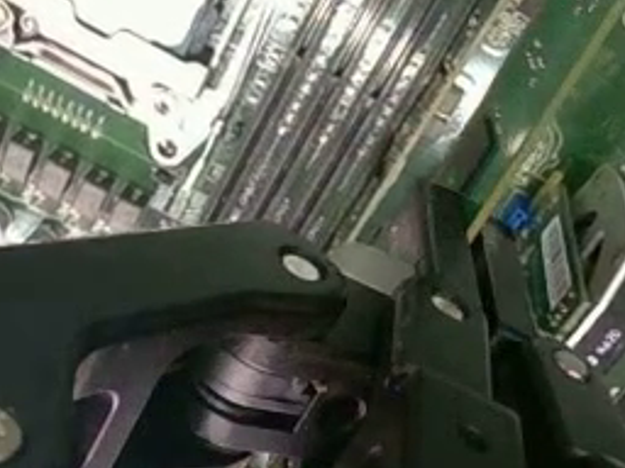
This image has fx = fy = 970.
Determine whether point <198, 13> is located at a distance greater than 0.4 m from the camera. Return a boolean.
False
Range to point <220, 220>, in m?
0.267 m
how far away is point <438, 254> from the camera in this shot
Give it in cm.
14.2 cm
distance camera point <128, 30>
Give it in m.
0.239 m
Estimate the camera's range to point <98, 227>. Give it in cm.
27.1 cm
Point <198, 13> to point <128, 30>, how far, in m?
0.018 m
